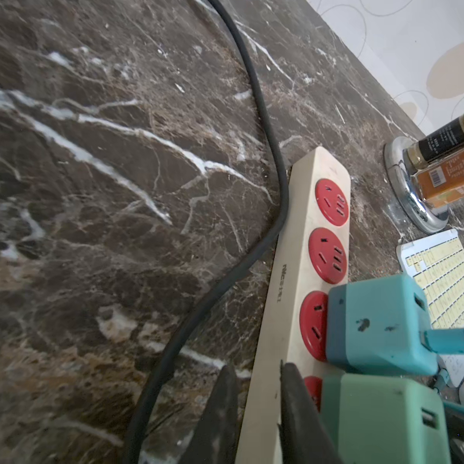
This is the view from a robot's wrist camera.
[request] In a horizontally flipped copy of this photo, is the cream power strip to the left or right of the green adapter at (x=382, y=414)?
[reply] right
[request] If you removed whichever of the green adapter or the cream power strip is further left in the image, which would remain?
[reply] the green adapter
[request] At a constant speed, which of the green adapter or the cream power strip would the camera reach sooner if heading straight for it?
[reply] the green adapter
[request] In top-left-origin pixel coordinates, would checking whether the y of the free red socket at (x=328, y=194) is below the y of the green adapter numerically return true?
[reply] yes
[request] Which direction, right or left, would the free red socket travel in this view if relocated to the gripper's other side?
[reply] left
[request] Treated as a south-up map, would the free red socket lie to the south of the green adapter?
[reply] yes
